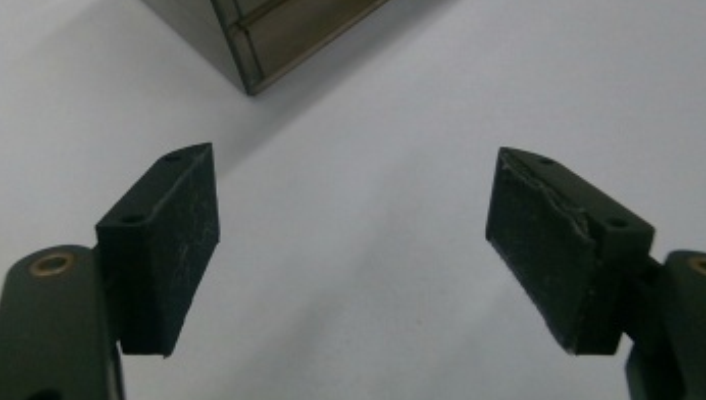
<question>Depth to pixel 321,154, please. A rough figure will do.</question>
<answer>About 19 cm.</answer>
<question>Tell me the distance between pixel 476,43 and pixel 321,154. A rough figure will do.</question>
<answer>My estimate is 9 cm.</answer>
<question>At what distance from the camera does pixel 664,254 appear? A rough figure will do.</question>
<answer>Depth: 16 cm.</answer>
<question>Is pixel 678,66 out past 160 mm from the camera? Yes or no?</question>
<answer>yes</answer>
